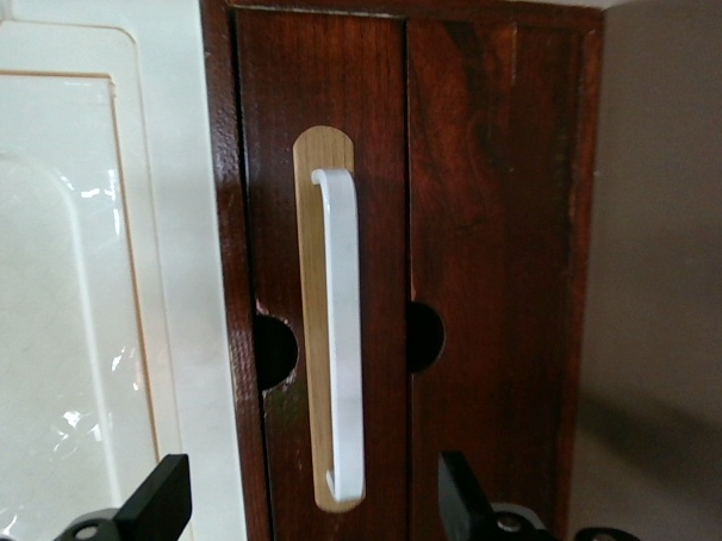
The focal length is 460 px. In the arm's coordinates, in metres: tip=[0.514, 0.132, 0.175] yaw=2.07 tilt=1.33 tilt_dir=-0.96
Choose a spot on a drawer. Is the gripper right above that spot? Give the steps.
Drawer: pixel (484, 180)
Spot straight below the gripper: (697, 379)
Error right in the image ≈ -0.079 m
Error up in the image ≈ 0.084 m
Image right, in the arm's axes = (cos(yaw), sin(yaw)) = (cos(2.07), sin(2.07)) = (-0.479, 0.878)
Image up, in the arm's axes = (-sin(yaw), cos(yaw)) = (-0.878, -0.479)
Move = error right · image right + error up · image up = -0.079 · (-0.479, 0.878) + 0.084 · (-0.878, -0.479) = (-0.036, -0.110) m
New position = tip + move = (0.514, 0.132) + (-0.036, -0.110) = (0.478, 0.022) m
Length of the move = √((-0.036)² + (-0.110)²) = 0.116 m
Lined up (within 0.02 m)? 0.116 ≥ 0.02, so no
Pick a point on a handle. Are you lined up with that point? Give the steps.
Handle: pixel (341, 334)
Spot straight below the gripper: (697, 379)
Error right in the image ≈ -0.046 m
Error up in the image ≈ 0.020 m
Image right, in the arm's axes = (cos(yaw), sin(yaw)) = (cos(2.07), sin(2.07)) = (-0.479, 0.878)
Image up, in the arm's axes = (-sin(yaw), cos(yaw)) = (-0.878, -0.479)
Move = error right · image right + error up · image up = -0.046 · (-0.479, 0.878) + 0.020 · (-0.878, -0.479) = (0.004, -0.050) m
New position = tip + move = (0.514, 0.132) + (0.004, -0.050) = (0.518, 0.082) m
Length of the move = √(0.004² + (-0.050)²) = 0.050 m
Lined up (within 0.02 m)? 0.050 ≥ 0.02, so no
